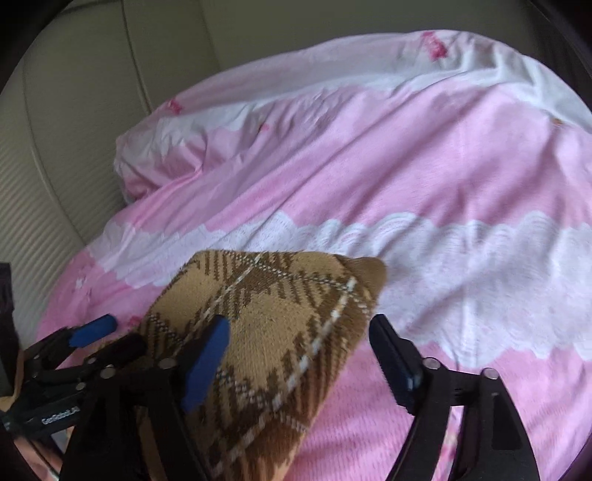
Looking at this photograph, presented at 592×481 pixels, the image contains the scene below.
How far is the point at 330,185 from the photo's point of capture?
0.251 m

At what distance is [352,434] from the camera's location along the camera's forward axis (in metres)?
0.114

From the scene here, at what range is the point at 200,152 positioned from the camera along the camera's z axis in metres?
0.442

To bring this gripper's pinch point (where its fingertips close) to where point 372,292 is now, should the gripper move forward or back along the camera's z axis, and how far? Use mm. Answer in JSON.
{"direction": "forward", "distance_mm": 36}

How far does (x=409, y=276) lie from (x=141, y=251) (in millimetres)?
432

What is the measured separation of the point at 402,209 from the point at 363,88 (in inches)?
9.25

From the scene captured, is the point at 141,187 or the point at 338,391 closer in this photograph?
the point at 338,391

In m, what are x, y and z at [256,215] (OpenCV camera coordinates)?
(-0.052, -0.045, 0.266)

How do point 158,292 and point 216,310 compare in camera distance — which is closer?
point 216,310

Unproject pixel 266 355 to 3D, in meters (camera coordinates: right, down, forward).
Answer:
(-0.019, 0.058, 0.121)

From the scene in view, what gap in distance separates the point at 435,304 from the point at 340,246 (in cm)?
10.3

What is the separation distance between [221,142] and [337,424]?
1.633 feet

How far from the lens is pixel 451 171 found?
193mm

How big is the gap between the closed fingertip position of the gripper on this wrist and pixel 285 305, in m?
0.022

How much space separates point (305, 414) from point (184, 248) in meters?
0.265

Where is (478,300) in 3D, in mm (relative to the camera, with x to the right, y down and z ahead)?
(145, 38, 139)

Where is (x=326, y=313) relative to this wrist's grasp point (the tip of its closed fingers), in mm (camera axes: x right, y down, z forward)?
(16, 2, 13)

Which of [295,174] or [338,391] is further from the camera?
[295,174]

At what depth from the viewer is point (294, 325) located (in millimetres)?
135

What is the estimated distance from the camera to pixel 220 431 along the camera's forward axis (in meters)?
0.088

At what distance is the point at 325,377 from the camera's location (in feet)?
0.398

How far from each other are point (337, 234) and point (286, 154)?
15.3 centimetres

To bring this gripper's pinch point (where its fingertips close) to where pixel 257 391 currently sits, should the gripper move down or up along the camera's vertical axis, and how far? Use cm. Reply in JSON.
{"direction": "down", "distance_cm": 3.8}

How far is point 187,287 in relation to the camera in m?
0.181

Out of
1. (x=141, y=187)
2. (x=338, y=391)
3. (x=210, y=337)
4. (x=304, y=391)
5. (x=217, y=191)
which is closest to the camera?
(x=210, y=337)

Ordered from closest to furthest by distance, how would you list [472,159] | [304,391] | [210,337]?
[210,337] < [304,391] < [472,159]

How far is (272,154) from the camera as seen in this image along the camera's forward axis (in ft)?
1.046
